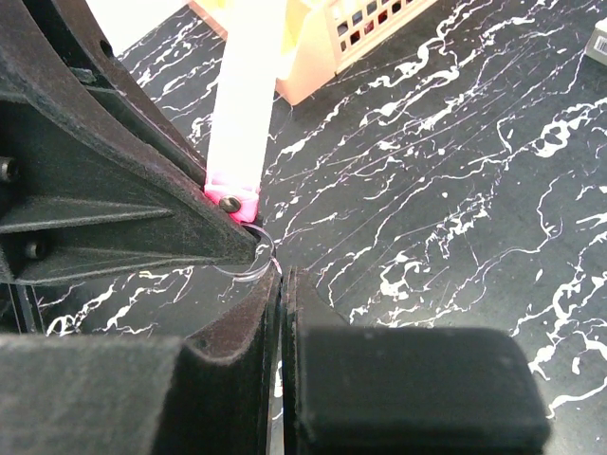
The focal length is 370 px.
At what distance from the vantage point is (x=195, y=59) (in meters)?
0.540

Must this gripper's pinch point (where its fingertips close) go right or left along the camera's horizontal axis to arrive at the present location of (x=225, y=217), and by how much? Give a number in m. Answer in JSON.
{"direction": "left", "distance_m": 0.019}

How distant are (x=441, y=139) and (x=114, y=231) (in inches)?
13.04

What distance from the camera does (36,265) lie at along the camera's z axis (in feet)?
0.398

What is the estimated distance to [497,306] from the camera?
295mm

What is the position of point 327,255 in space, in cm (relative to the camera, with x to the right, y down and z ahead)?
(2.2, 2.3, 35.4)

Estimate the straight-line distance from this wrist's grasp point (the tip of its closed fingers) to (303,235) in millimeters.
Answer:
221

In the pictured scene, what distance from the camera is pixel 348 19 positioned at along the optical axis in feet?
1.329

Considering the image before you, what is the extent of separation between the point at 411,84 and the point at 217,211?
35.6cm

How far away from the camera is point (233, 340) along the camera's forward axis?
0.244 feet

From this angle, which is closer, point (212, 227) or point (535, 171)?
point (212, 227)

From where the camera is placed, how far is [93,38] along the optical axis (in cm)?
10.9

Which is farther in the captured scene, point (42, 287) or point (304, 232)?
point (42, 287)

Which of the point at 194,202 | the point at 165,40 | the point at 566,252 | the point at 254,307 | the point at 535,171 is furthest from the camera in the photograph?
the point at 165,40

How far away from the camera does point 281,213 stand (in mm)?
387

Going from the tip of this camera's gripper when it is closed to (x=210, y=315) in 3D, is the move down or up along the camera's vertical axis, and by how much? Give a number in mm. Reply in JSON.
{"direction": "down", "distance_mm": 65}

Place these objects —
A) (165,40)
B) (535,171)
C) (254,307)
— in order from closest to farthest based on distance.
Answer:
(254,307), (535,171), (165,40)

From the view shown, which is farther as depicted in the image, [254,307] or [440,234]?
[440,234]

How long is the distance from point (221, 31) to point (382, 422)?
22.88 inches

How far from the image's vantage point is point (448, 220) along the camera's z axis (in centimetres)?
33.5

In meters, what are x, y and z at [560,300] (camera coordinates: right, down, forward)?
(0.197, 0.054, 0.284)

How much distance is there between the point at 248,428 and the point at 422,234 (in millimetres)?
297

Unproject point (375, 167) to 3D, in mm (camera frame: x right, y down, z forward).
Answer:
(72, -65, 380)

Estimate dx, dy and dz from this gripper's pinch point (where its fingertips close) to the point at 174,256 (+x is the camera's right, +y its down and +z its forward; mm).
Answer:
(-39, -8, -14)

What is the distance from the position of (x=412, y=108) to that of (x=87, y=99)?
0.359 meters

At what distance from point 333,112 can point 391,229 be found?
0.535 ft

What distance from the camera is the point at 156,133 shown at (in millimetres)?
119
